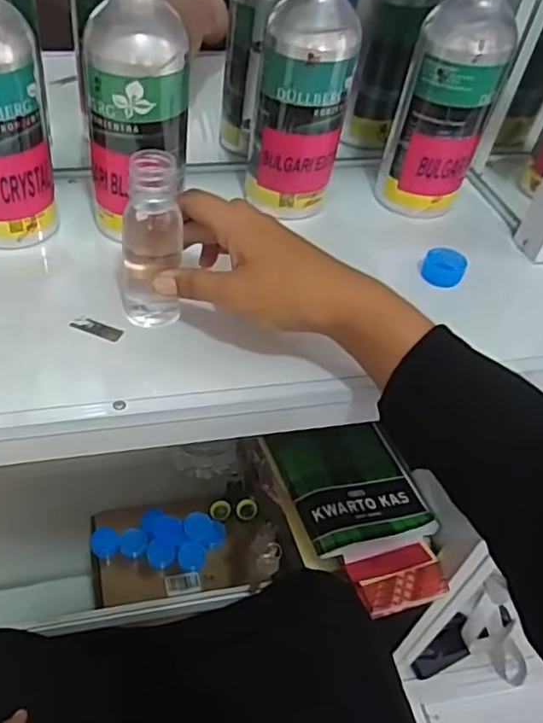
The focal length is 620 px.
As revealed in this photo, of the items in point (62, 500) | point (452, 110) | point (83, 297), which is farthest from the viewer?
point (62, 500)

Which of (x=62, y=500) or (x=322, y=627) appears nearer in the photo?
(x=322, y=627)

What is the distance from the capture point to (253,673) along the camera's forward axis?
0.624m

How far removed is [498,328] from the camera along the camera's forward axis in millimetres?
630

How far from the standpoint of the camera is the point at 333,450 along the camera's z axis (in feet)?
2.552

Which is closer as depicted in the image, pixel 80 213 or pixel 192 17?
pixel 80 213

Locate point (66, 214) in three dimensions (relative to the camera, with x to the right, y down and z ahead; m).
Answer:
(-0.175, -0.122, 0.520)

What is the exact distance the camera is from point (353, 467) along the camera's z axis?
0.777m

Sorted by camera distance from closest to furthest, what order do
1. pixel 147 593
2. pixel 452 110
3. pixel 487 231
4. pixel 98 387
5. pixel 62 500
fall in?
pixel 98 387 → pixel 452 110 → pixel 487 231 → pixel 147 593 → pixel 62 500

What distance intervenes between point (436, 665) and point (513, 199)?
73.5cm

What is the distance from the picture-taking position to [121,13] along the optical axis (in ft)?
1.345

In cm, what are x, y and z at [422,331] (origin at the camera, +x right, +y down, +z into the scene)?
(8.4, -1.5, 37.1)

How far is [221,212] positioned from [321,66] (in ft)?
0.530

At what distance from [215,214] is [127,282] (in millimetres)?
104

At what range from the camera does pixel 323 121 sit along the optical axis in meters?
0.517

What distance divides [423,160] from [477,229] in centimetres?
9.4

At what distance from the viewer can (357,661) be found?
0.605 metres

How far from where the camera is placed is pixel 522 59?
576mm

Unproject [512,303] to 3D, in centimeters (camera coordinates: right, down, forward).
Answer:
(21.7, -5.0, 60.2)

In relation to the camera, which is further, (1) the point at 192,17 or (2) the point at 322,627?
(1) the point at 192,17

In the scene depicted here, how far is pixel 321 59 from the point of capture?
18.58 inches

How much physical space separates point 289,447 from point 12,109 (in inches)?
18.84

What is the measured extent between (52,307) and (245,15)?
0.305 metres
